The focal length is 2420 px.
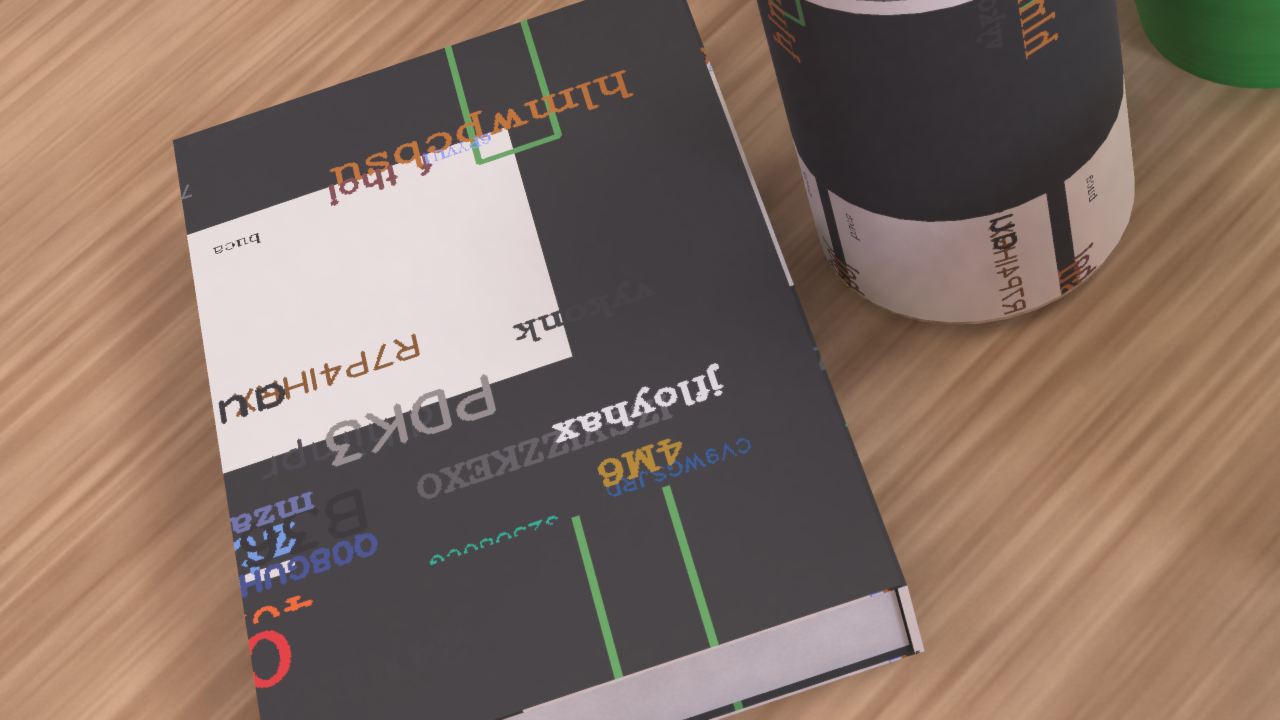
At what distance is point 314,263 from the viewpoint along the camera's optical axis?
56.9 cm

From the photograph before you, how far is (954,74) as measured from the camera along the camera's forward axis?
480 mm

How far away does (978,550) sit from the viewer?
1.672 ft

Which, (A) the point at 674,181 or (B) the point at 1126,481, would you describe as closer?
(B) the point at 1126,481

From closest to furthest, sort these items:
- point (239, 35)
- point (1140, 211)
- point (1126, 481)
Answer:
1. point (1126, 481)
2. point (1140, 211)
3. point (239, 35)

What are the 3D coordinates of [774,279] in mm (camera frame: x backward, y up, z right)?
(-533, 18, 30)

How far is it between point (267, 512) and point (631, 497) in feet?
0.269

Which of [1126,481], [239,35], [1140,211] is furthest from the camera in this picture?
[239,35]

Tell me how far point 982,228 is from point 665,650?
0.115 m

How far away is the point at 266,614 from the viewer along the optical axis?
0.509 meters

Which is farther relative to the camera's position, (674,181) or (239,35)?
(239,35)

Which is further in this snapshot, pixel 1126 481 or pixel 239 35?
pixel 239 35

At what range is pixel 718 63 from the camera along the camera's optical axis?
0.617 meters

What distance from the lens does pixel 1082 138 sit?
510mm

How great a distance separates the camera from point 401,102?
59.6 cm

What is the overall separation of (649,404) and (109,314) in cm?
16.6

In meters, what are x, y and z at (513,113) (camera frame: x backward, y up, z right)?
(-0.584, 0.060, -0.031)

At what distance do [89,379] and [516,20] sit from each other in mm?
148

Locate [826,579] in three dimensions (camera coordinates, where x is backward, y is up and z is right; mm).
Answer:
(-482, -44, 37)

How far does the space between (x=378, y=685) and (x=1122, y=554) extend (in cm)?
15.6

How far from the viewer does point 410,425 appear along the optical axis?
0.531 metres

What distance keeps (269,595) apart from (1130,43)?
9.75 inches

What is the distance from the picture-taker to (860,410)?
0.539 metres
